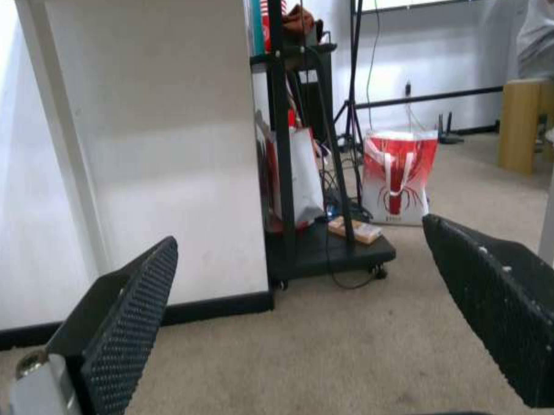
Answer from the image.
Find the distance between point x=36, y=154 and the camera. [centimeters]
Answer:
approximately 77.4 cm
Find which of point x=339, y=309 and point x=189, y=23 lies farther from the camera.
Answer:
point x=339, y=309
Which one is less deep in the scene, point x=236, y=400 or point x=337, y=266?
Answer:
point x=236, y=400
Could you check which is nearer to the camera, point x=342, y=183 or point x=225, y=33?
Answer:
point x=225, y=33
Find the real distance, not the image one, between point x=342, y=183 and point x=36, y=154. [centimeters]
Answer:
approximately 88.7 cm
